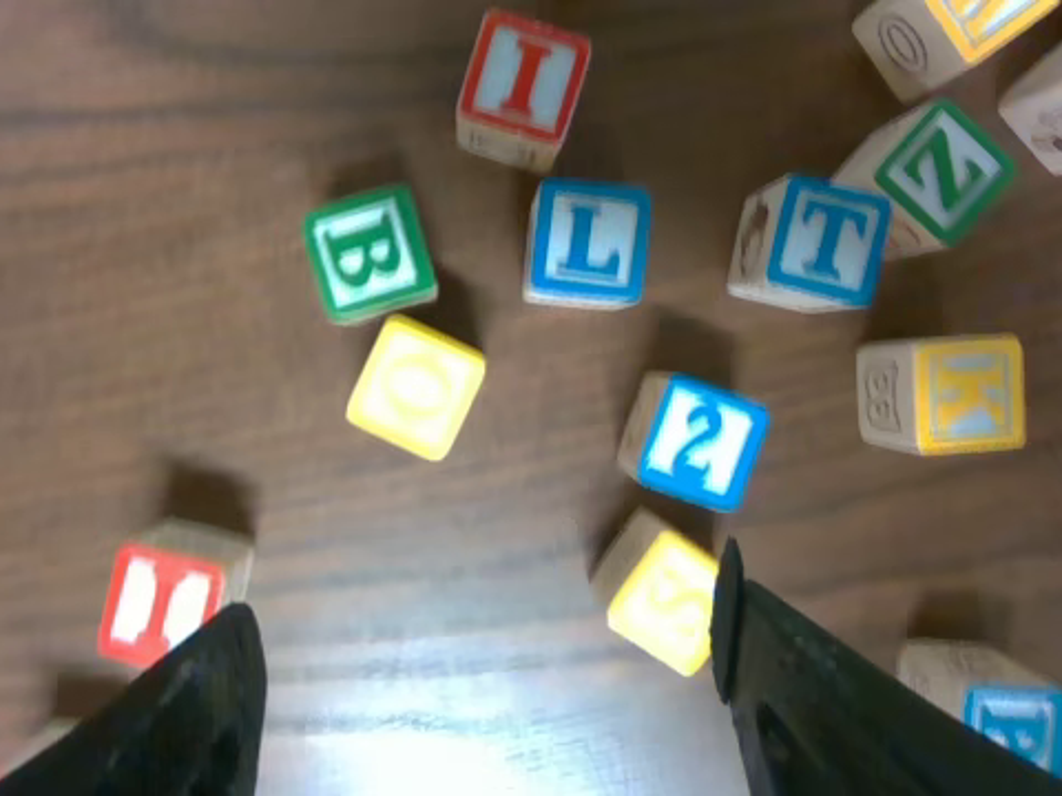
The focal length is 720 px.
1. Of the block @ (421, 379) or the yellow-faced cube @ (656, 575), which would a left-moving sweep hit last?
The block.
2. With y growing downward, would a filter keeping objects whose y is greater than the y of the block @ (421, 379) keep the yellow-faced cube @ (656, 575)?
Yes.
3. Suppose the block @ (421, 379) gets carried past the yellow-faced cube @ (656, 575) to its far side. Would it go right or left across the image?
Right.
4. Does a band rising from the image's bottom edge touch the yellow-faced cube @ (656, 575) before it touches the block @ (421, 379)?
Yes.
